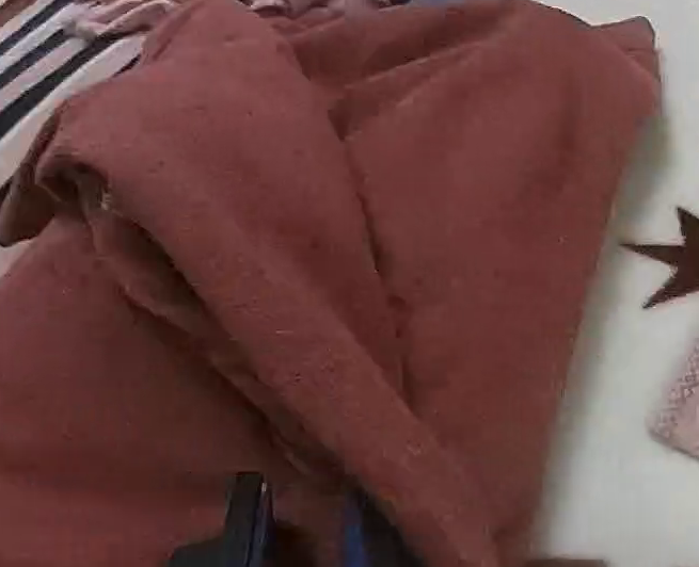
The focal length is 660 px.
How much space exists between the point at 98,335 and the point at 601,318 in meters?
0.13

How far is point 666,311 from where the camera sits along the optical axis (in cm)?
17.1

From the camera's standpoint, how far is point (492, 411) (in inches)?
5.29

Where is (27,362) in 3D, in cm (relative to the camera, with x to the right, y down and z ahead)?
(-7.7, 1.8, 14.3)

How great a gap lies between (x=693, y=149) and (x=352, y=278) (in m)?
0.16

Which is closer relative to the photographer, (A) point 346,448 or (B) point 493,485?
(A) point 346,448

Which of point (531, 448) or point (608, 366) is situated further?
point (608, 366)

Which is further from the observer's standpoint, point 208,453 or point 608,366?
point 608,366

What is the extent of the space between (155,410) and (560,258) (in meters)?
0.11

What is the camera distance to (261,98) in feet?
0.52

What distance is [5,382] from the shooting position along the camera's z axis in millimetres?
140

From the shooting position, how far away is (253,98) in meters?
0.15

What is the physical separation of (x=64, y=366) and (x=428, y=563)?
0.10 m

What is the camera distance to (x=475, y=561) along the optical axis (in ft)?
0.30

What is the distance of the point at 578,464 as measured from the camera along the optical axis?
14.7 cm

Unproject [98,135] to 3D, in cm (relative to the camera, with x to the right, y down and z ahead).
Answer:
(-5.1, -3.1, 12.5)

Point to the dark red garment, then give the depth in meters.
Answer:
[312, 246], 0.132 meters

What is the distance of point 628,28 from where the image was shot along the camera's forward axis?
0.856 ft
